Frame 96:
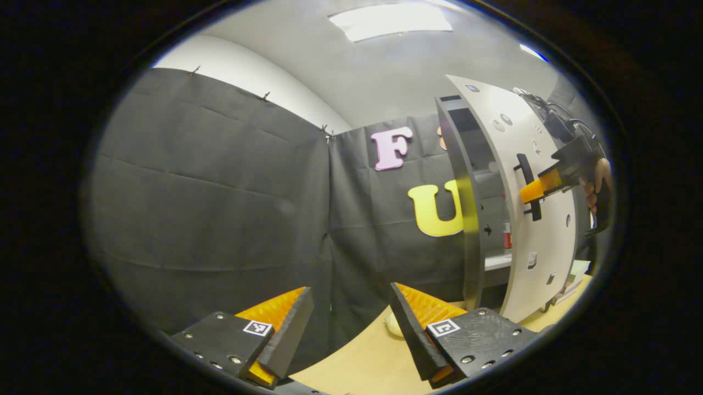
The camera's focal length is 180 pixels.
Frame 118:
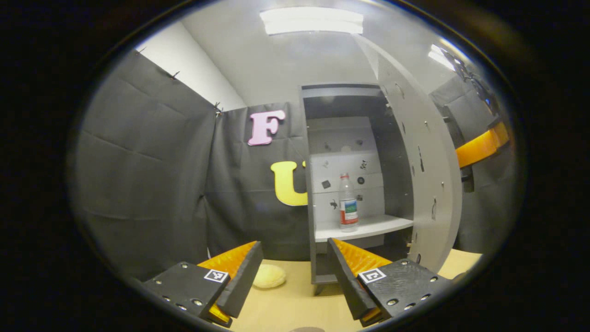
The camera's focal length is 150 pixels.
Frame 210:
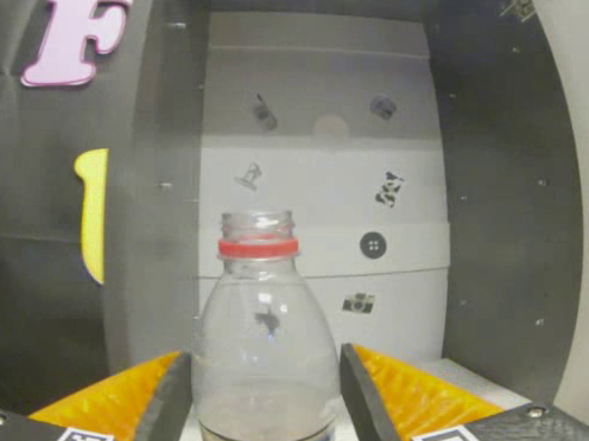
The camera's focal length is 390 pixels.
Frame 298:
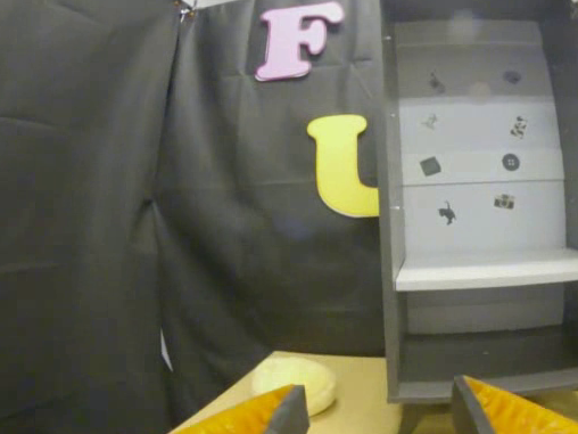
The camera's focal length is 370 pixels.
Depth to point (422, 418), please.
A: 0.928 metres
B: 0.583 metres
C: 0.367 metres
B
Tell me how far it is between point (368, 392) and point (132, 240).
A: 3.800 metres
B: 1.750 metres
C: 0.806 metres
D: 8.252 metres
C
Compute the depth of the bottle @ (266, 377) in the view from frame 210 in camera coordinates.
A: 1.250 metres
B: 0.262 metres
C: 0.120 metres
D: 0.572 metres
C
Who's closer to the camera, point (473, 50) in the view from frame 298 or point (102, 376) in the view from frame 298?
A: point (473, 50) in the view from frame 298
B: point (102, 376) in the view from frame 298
A
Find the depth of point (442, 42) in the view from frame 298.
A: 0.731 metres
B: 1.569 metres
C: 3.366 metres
A
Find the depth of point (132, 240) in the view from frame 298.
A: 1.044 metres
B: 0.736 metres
A
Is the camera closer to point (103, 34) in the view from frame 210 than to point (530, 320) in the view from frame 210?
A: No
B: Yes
A
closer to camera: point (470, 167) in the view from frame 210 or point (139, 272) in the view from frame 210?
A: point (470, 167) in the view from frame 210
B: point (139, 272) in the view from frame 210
B
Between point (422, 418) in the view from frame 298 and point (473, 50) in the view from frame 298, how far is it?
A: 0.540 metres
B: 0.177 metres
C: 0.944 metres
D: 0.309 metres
C
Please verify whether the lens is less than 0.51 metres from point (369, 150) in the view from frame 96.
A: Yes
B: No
B
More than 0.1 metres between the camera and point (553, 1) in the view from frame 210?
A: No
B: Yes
B
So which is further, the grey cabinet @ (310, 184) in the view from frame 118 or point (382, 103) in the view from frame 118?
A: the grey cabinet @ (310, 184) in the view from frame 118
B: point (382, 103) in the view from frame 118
B
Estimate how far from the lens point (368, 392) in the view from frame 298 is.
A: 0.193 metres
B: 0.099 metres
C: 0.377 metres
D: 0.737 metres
D
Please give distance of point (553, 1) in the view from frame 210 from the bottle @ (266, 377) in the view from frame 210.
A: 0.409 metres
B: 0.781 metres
A
